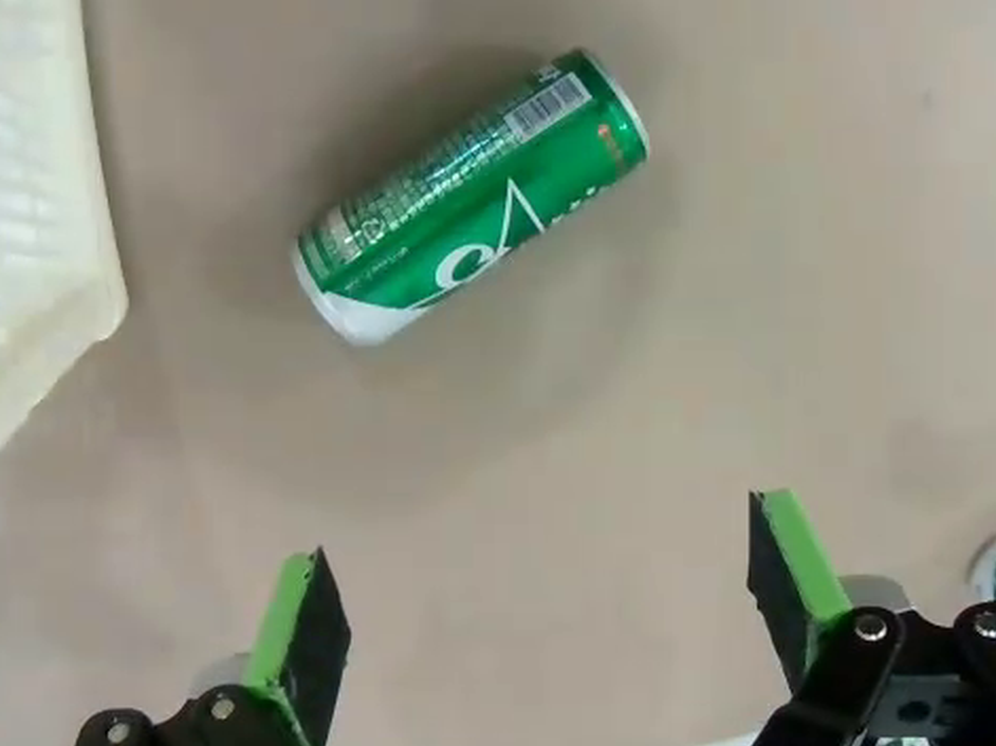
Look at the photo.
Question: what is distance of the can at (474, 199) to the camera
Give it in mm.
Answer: approximately 260 millimeters

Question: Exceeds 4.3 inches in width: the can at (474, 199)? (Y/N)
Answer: N

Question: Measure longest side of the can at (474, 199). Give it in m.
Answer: approximately 0.131 meters

